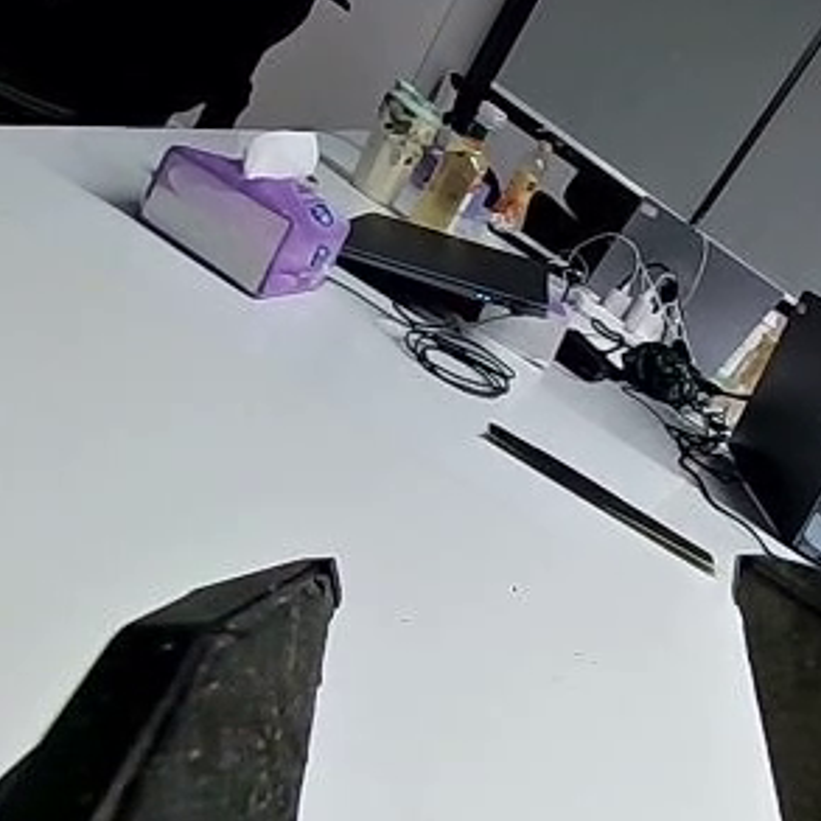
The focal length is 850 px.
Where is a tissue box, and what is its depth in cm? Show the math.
Location: (270, 233)
Edge pixels: (217, 271), (262, 181)
Size in pixels = sqrt((262 - 217)^2 + (271 - 181)^2) = 101 px
True size ≈ 6.4 cm
Distance = focal length * true size / size in pixels = 850 * 6.4 / 101 = 53.9 cm
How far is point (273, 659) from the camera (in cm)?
8.2
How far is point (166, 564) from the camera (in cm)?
29.2
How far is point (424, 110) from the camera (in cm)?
107.5
